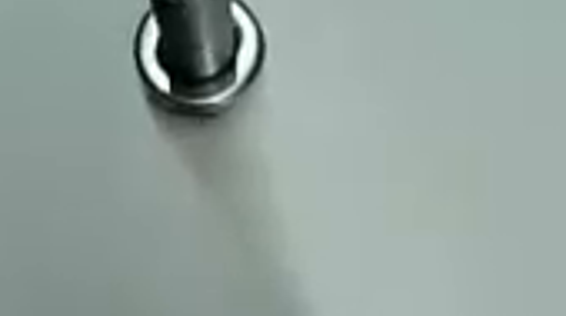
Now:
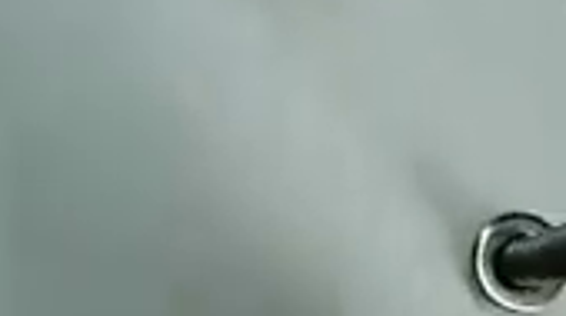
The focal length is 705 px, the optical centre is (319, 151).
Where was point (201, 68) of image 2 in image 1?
[144, 228]
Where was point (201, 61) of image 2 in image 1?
[145, 223]
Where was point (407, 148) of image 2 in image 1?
out of view
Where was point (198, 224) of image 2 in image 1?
out of view
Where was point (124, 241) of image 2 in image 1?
out of view
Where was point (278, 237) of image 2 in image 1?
out of view
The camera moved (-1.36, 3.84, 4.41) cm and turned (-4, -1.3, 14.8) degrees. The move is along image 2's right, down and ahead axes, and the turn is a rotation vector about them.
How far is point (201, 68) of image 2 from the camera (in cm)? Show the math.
Match in image 1: (144, 228)
Lens distortion: small
With the camera's turn undone = (144, 228) rotated by (4, 1.3, -14.8) degrees = (181, 218)
Disparity in y = 218 − 68 = 150 px
Pixels from centre = 218 − 151 = 67 px
Depth = (focal length × move down − pixels from centre × move ahead) ÷ disparity = (705 × 3.84 − 67 × 4.41) ÷ 150 = (2707.2 − 295.47) ÷ 150 = 2411.73 ÷ 150 = 16.1 cm
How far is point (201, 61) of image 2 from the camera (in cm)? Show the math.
Match in image 1: (145, 223)
Lens distortion: small
With the camera's turn undone = (145, 223) rotated by (4, 1.3, -14.8) degrees = (180, 213)
Disparity in y = 213 − 61 = 152 px
Pixels from centre = 213 − 151 = 62 px
Depth = (focal length × move down − pixels from centre × move ahead) ÷ disparity = (705 × 3.84 − 62 × 4.41) ÷ 152 = (2707.2 − 273.42) ÷ 152 = 2433.78 ÷ 152 = 16.0 cm
